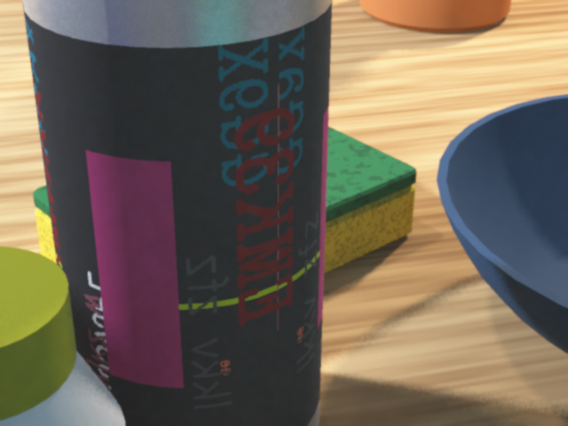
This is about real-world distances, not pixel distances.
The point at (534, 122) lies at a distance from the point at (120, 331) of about 7.6 inches.
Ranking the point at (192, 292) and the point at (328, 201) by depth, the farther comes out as the point at (328, 201).
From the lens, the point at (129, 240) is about 7.9 inches away.
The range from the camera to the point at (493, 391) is 11.1 inches.
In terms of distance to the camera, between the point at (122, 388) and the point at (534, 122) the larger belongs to the point at (534, 122).
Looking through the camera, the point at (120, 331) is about 8.5 inches away.
